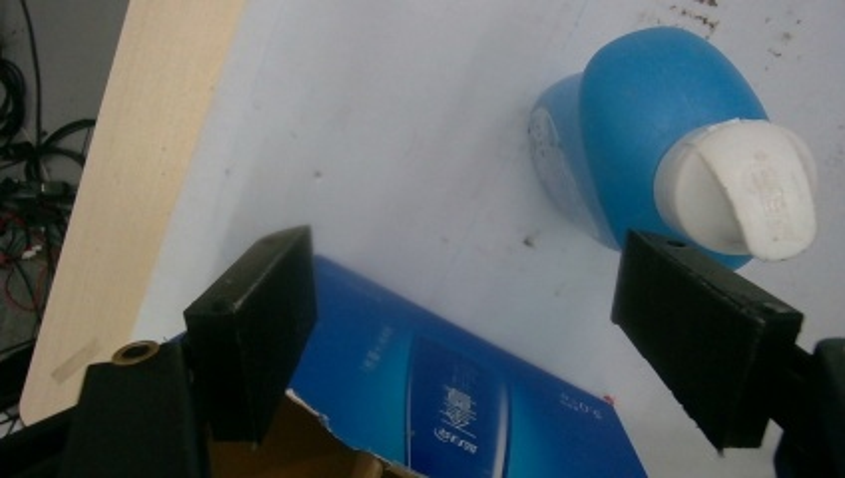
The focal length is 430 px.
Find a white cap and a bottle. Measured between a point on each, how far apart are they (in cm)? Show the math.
White cap: pixel (734, 180), depth ≈ 9.8 cm
Bottle: pixel (664, 156), depth ≈ 11.6 cm
Offset across the image ≈ 1.1 cm
Depth offset = 11.6 - 9.8 = 1.8 cm
Distance = √(offset across the image² + depth offset²) = √(1.1² + 1.8²) = 2.1 cm
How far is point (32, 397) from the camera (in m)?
0.399
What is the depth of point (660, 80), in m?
0.123
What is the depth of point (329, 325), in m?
0.234
